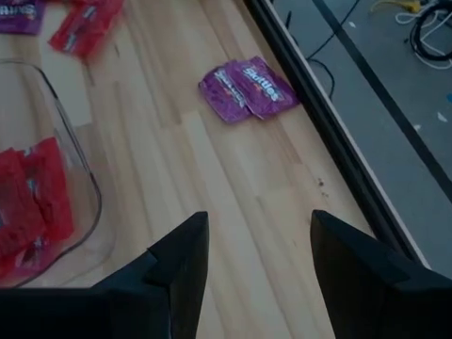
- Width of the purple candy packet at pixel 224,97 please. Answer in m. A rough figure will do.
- 0.04 m
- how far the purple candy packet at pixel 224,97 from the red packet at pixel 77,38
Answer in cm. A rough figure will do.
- 20 cm
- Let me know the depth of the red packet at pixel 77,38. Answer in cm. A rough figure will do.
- 39 cm
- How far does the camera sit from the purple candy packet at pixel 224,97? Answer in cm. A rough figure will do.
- 38 cm
